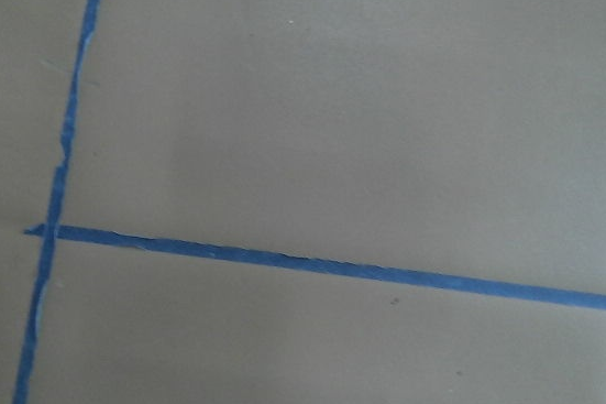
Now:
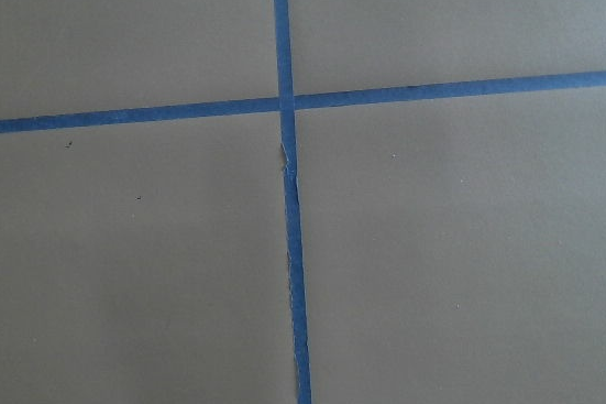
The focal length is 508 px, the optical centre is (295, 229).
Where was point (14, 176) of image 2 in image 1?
[330, 323]
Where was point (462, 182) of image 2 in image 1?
out of view
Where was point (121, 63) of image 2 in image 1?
[465, 227]
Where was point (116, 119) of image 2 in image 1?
[449, 285]
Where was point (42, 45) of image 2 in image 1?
[383, 190]
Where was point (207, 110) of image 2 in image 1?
[547, 296]
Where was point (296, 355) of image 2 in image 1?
out of view
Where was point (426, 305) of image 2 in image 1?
out of view
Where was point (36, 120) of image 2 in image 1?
[364, 268]
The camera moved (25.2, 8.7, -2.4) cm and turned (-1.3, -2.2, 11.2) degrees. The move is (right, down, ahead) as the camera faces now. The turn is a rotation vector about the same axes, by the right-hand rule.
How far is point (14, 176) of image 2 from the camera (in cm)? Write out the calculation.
Same point in image 1: (330, 323)
Lens distortion: small
Corrected for the turn = (330, 323) rotated by (1.3, 2.2, -11.2) degrees = (366, 301)
Parallax in x = 366 - 14 = 352 px
Pixels from centre = 366 - 295 = 71 px
Depth = (focal length * move right - pixels from centre * move ahead) / parallax = (508 * 25.2 - 71 * (-2.4)) / 352 = (12801.6 - (-170.4)) / 352 = 12972 / 352 = 36.9 cm
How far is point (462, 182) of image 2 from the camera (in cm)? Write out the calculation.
Same point in image 1: out of view, so can't triangulate
Depth by eye: about 35.3 cm
